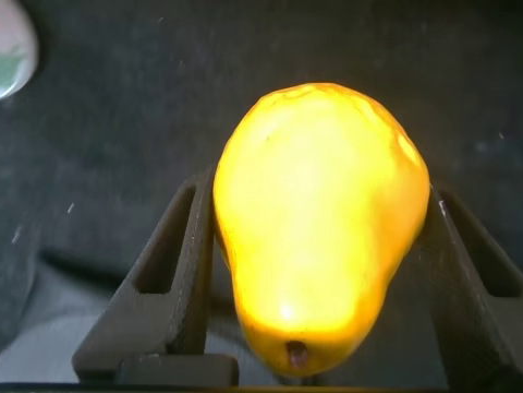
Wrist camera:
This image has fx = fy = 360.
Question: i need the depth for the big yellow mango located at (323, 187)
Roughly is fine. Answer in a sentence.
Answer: The camera's distance to the big yellow mango located at (323, 187) comes out to 88 millimeters.

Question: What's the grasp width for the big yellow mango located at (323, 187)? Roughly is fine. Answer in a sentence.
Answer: The big yellow mango located at (323, 187) has a width of 58 millimeters.

